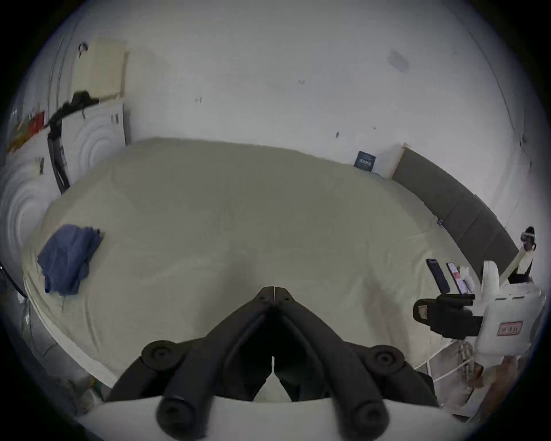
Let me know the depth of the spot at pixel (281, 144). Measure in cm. around 104.7 centimeters
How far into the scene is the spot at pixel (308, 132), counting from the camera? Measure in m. around 1.001 meters
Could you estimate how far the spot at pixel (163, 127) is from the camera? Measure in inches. around 34.6 inches
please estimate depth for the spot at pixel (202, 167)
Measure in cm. around 57.6 centimeters
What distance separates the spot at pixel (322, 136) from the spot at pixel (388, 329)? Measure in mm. around 1138 millimeters
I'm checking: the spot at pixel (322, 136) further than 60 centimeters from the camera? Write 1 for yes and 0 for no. 1
